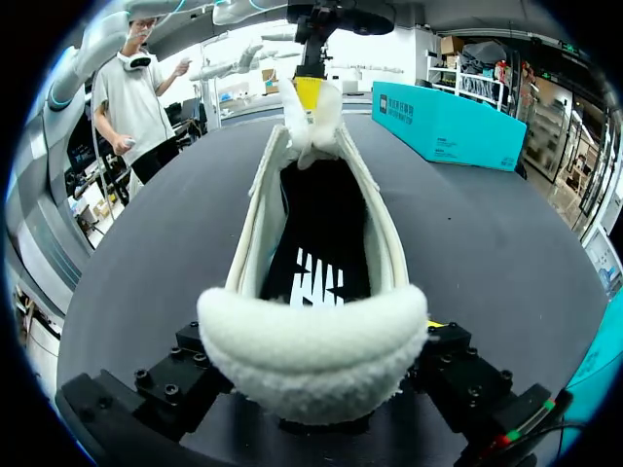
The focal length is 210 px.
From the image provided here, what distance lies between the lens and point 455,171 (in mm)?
304

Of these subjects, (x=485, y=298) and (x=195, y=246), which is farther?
(x=195, y=246)

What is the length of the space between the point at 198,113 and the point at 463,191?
7.525 feet

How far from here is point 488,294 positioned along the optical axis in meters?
0.136

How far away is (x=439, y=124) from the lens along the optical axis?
27.3 cm

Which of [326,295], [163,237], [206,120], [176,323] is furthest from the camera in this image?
[206,120]

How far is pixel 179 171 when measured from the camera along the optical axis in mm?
379

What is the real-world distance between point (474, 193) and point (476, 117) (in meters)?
0.164

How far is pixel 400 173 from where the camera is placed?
0.288 meters

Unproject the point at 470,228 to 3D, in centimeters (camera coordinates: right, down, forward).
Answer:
(17.2, -1.4, 19.8)

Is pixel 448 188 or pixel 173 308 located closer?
pixel 173 308

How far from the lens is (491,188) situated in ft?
0.876

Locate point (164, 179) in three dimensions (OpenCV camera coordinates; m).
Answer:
(-0.383, -0.145, 0.365)

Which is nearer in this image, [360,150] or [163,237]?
[163,237]

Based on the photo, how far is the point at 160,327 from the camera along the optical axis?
0.125 metres

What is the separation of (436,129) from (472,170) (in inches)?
4.62

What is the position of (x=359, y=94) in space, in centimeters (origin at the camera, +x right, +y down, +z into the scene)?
(29.1, -121.2, 138.1)

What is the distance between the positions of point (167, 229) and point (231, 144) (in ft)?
1.144

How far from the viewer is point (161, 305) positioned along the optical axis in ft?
0.465

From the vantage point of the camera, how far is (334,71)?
278.0 cm

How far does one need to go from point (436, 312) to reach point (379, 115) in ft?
1.896

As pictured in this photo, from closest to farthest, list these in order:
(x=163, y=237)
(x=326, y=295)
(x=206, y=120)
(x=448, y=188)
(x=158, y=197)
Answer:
(x=326, y=295), (x=163, y=237), (x=448, y=188), (x=158, y=197), (x=206, y=120)

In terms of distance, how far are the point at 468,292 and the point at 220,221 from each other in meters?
0.273
